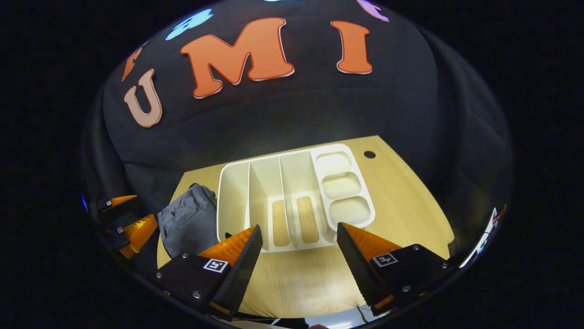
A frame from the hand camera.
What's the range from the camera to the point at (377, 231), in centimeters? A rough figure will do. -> 34 cm
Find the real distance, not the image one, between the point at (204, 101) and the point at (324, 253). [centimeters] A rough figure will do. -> 67 cm
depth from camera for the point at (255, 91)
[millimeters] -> 419 mm
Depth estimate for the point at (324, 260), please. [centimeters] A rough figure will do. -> 31 cm
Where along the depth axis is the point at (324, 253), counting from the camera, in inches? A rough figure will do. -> 13 in
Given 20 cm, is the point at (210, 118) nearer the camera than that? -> no
